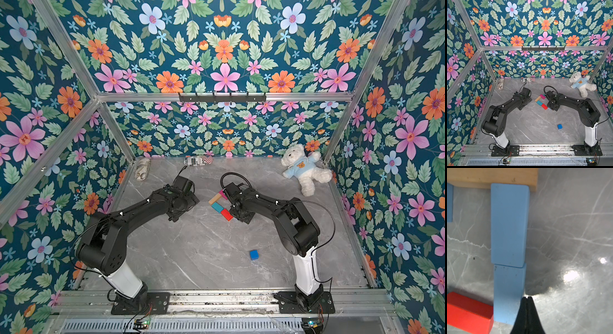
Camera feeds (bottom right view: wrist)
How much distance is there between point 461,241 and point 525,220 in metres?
0.074

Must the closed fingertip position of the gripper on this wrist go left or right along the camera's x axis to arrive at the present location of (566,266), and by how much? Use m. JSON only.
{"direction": "right", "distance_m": 0.038}

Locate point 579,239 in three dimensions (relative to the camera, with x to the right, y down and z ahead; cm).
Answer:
(4.4, -1.0, 8.8)

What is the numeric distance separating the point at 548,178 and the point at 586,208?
0.040m

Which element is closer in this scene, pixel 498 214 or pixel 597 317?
pixel 498 214

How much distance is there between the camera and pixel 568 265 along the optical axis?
9.4cm

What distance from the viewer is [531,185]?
0.069 m

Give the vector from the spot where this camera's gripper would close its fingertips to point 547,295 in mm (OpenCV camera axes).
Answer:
(21, -5, 8)

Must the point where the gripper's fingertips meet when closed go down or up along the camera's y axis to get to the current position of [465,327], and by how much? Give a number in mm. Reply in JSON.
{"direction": "down", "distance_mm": 31}

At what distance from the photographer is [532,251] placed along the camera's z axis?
0.093m

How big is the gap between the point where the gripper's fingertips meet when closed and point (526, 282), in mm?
19

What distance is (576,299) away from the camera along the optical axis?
0.337 ft

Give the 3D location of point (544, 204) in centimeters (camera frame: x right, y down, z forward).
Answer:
(1.2, -3.8, 8.3)

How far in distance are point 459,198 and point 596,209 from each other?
125mm

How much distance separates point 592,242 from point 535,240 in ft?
0.165

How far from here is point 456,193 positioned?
83 mm

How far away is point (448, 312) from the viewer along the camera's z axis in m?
0.097

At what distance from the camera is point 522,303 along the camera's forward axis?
0.083 m

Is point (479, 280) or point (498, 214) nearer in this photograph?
point (498, 214)

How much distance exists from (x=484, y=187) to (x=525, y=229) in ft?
0.166

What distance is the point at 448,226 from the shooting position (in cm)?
9.1

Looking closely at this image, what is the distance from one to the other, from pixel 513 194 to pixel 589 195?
0.062m

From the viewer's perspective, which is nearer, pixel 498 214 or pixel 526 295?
pixel 498 214

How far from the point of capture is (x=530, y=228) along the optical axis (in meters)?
0.088

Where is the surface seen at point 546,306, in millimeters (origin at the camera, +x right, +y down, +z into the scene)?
(18, 58, 107)
